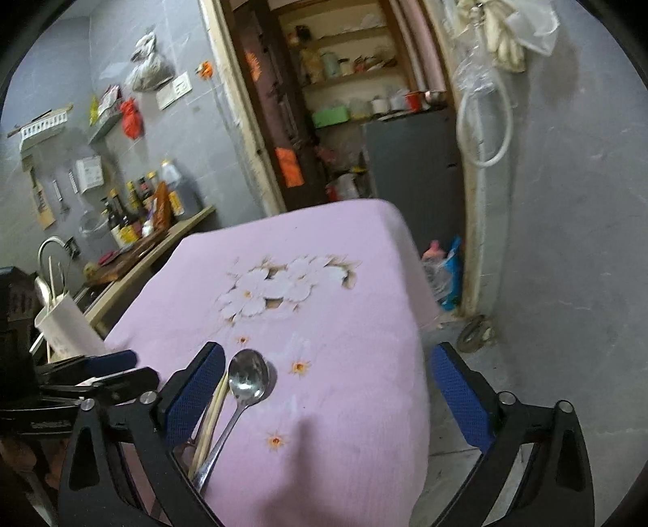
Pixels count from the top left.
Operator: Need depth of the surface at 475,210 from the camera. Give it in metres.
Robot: 0.724m.
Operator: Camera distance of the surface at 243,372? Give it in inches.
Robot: 7.0in.
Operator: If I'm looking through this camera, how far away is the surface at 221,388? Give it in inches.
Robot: 7.3in.
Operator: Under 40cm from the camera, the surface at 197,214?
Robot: No.
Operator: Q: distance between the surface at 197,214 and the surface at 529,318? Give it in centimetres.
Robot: 121.2cm.
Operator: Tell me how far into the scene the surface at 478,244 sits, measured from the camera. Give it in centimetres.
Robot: 78.3cm.
